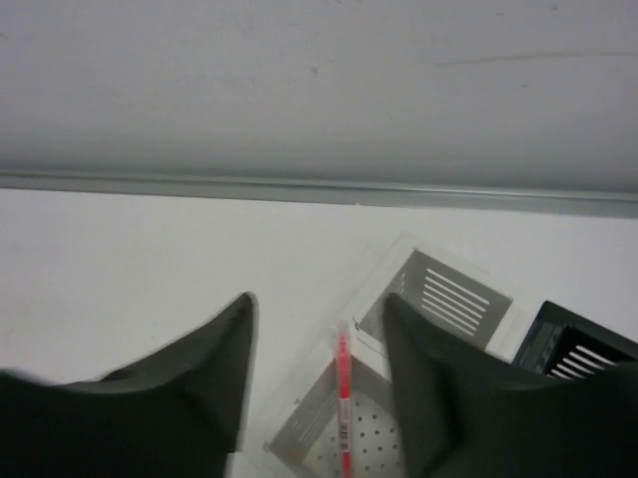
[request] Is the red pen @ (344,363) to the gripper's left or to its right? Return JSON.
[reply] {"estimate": "right"}
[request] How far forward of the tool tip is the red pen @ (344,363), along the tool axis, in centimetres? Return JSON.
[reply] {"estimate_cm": 2.4}
